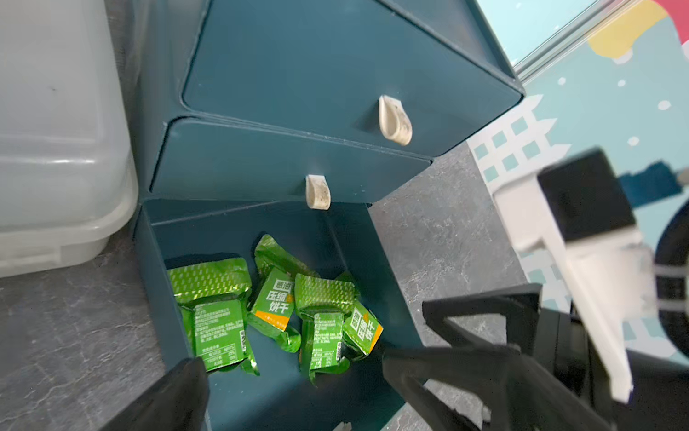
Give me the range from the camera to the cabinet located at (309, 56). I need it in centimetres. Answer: The camera is 12.0 centimetres from the cabinet located at (309, 56).
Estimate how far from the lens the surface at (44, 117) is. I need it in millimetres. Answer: That's 116 millimetres.
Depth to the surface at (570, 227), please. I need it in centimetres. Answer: It's 12.3 centimetres away.
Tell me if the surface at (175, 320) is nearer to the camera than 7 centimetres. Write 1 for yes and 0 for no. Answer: 0
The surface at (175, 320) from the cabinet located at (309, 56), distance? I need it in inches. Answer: About 6.0 inches, straight-line.
